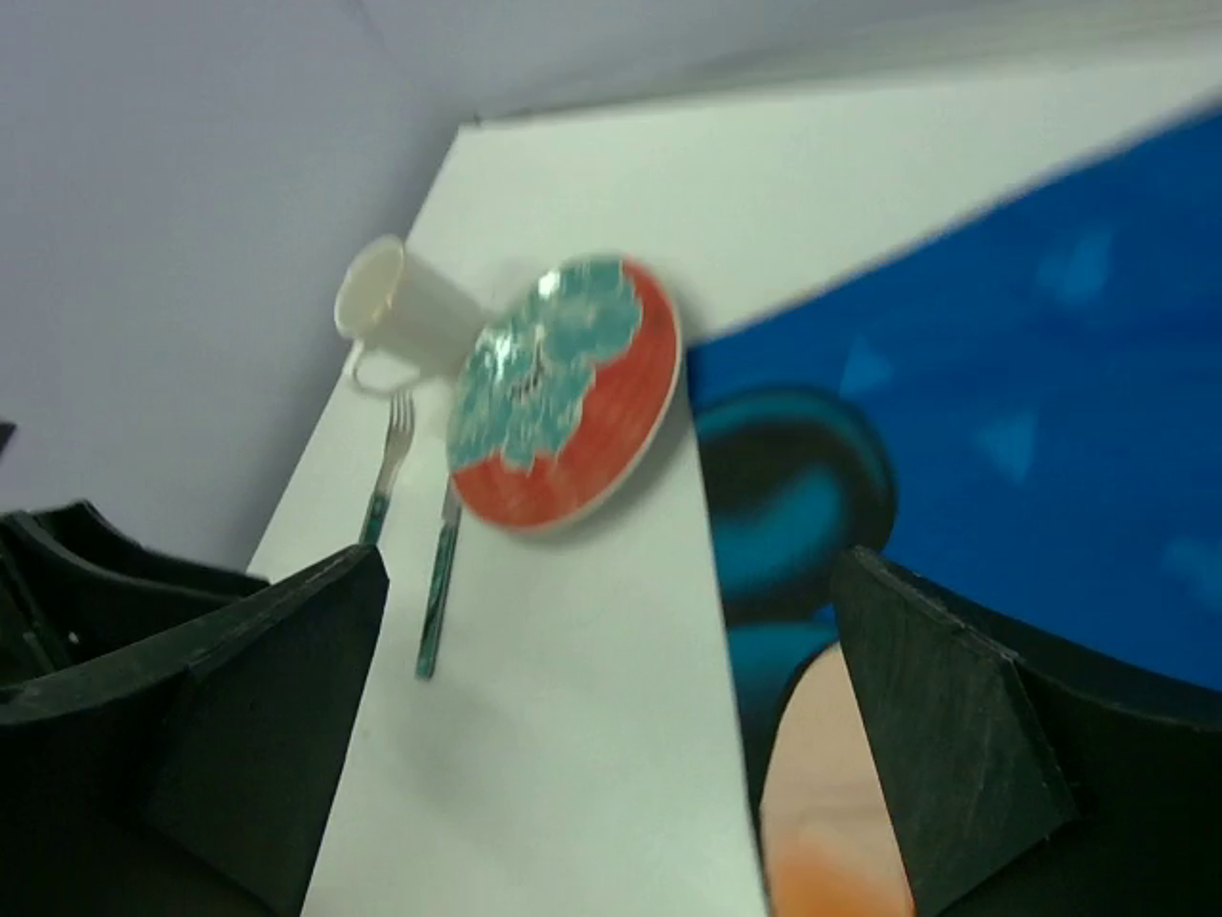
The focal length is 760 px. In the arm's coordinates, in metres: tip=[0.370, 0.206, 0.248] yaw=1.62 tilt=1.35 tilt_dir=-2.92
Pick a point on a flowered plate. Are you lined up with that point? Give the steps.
Flowered plate: pixel (566, 383)
Where the gripper would land, going straight down: (947, 690)
Error right in the image ≈ -0.209 m
Error up in the image ≈ 0.219 m
Image right, in the arm's axes = (cos(yaw), sin(yaw)) = (cos(1.62), sin(1.62)) = (-0.049, 0.999)
Image up, in the arm's axes = (-sin(yaw), cos(yaw)) = (-0.999, -0.049)
Move = error right * image right + error up * image up = -0.209 * (-0.049, 0.999) + 0.219 * (-0.999, -0.049) = (-0.209, -0.220) m
New position = tip + move = (0.370, 0.206) + (-0.209, -0.220) = (0.161, -0.014) m
Distance to move = sqrt((-0.209)^2 + (-0.220)^2) = 0.303 m
Lined up (within 0.02 m)? 0.303 >= 0.02, so no
